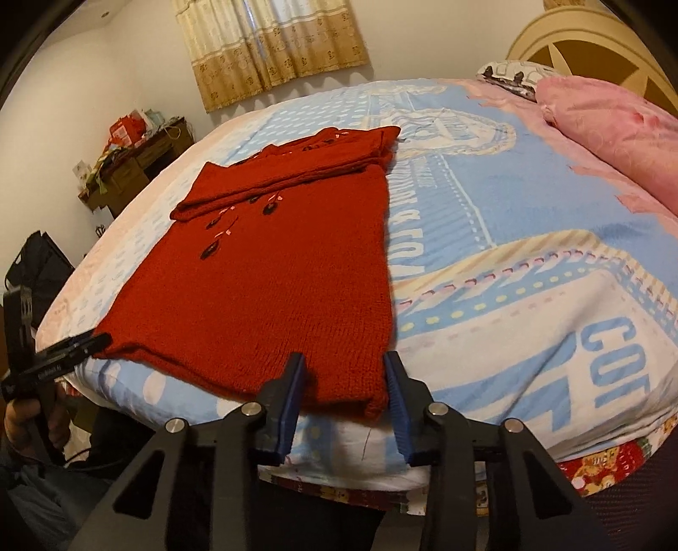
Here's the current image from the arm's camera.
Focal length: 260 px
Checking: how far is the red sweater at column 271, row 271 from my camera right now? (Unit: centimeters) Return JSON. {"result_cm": 20.6}
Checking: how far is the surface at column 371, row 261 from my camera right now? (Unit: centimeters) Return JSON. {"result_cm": 17.8}
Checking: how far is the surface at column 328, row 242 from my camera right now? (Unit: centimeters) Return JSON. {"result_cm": 21.3}
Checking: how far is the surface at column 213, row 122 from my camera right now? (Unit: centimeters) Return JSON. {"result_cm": 197.8}
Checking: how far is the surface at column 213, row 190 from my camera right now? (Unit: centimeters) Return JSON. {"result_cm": 40.0}
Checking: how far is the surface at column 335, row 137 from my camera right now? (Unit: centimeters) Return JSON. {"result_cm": 46.2}
